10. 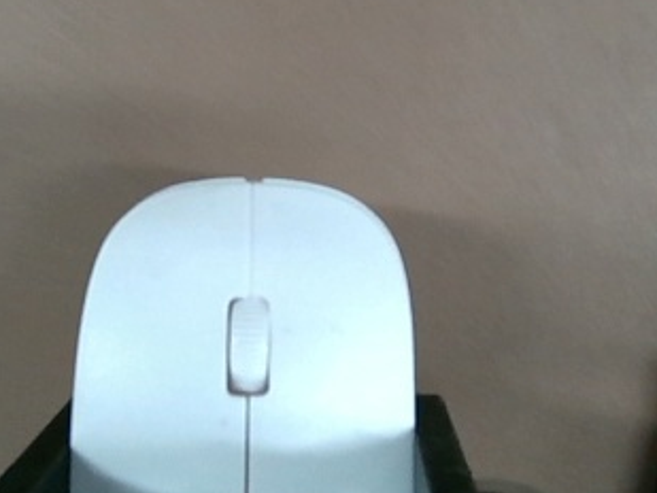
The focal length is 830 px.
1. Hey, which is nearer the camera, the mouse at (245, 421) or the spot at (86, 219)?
The mouse at (245, 421).
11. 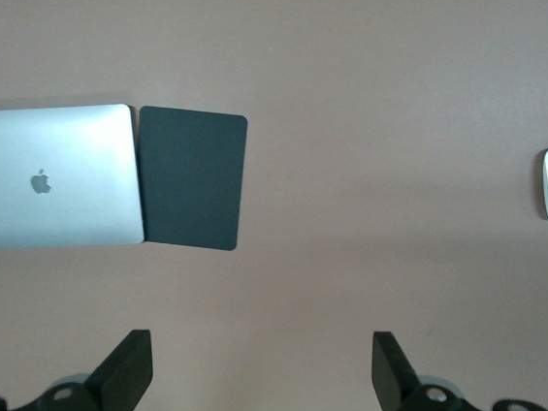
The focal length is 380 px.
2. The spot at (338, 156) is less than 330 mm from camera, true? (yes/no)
No.
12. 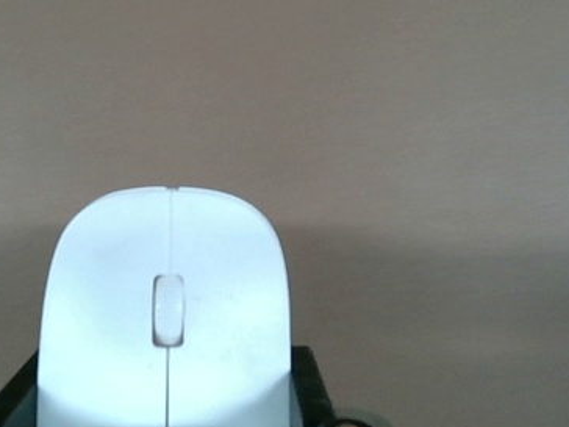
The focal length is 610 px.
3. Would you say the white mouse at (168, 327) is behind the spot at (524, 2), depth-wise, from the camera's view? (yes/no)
No.
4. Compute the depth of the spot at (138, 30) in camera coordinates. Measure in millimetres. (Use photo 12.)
Roughly 241 mm.
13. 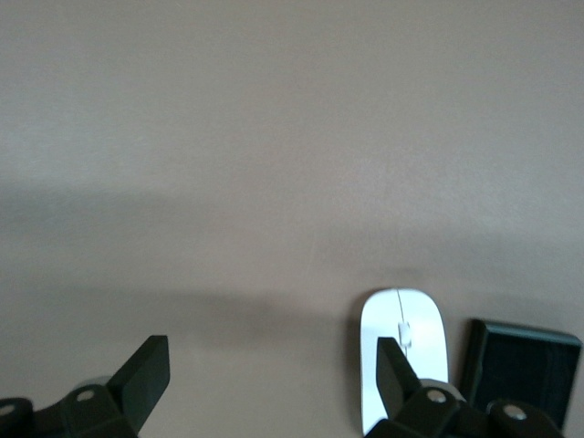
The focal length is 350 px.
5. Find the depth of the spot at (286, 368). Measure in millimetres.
Roughly 242 mm.
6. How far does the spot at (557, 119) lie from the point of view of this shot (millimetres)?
Roughly 244 mm.
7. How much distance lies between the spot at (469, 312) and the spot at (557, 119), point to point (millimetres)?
Roughly 148 mm.
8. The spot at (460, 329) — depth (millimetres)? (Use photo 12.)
Roughly 251 mm.
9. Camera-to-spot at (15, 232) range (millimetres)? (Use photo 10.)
Roughly 188 mm.
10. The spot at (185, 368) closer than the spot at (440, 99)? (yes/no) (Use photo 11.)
No.
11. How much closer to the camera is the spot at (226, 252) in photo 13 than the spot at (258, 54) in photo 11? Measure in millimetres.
314 mm.
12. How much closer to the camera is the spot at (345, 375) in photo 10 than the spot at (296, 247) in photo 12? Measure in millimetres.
112 mm.
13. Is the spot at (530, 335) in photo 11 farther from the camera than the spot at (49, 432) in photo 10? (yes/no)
Yes.
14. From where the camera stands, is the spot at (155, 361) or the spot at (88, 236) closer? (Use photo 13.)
The spot at (155, 361).
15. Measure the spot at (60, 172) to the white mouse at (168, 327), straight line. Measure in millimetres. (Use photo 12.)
Roughly 132 mm.
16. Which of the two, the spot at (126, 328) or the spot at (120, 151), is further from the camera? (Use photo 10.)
The spot at (120, 151).
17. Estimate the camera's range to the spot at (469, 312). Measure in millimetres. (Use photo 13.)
Roughly 247 mm.
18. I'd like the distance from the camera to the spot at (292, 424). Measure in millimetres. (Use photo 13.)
Roughly 244 mm.
